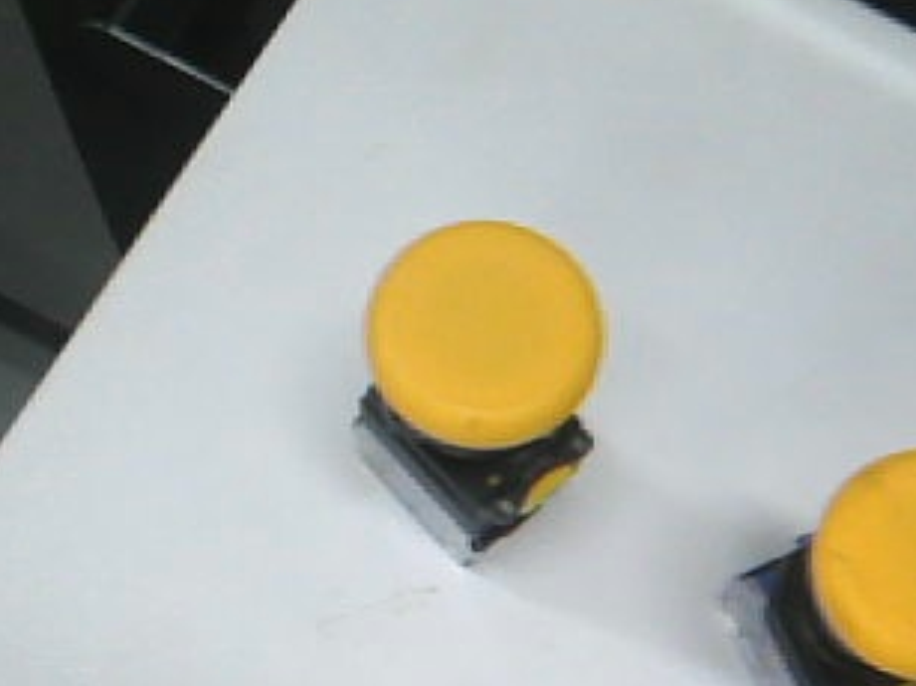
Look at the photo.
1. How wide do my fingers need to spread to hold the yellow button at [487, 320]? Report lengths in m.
Around 0.04 meters, I'd say.
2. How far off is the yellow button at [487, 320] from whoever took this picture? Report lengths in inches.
Looks like 9 inches.
